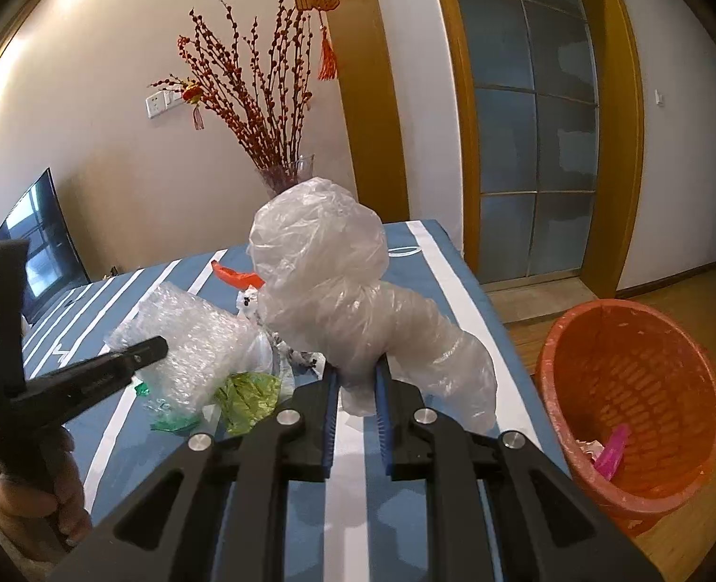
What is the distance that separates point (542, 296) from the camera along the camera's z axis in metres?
1.386

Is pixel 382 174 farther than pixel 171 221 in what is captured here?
No

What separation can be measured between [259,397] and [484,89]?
1.340 meters

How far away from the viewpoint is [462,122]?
2.519 ft

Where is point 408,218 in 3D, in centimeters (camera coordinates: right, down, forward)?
(17.2, -24.5, 95.0)

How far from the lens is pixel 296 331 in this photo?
106mm

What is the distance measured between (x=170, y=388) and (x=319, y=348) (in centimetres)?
15.6

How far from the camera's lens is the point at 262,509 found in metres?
0.044

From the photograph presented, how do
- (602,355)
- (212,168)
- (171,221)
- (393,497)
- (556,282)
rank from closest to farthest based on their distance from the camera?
(393,497) < (602,355) < (212,168) < (171,221) < (556,282)

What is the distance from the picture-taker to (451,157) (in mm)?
842

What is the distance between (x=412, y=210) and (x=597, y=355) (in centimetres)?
76.1

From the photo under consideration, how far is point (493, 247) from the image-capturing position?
1365 mm

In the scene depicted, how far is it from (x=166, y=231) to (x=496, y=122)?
1.461m

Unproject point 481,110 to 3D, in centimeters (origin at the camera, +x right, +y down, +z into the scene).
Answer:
(53.3, -77.6, 99.0)

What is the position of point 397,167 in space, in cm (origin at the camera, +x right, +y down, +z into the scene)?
(12.6, -38.6, 84.9)

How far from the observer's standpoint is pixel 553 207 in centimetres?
122.5

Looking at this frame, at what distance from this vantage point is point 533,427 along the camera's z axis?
17.6 centimetres

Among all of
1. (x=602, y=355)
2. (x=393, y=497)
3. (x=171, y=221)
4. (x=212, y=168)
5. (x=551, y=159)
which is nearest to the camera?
(x=393, y=497)

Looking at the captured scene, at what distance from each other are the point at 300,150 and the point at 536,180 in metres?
1.112

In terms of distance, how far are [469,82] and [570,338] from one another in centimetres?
82.3

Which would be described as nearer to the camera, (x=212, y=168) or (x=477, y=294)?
(x=477, y=294)

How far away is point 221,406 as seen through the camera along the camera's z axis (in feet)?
0.740

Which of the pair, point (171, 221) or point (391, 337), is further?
point (171, 221)
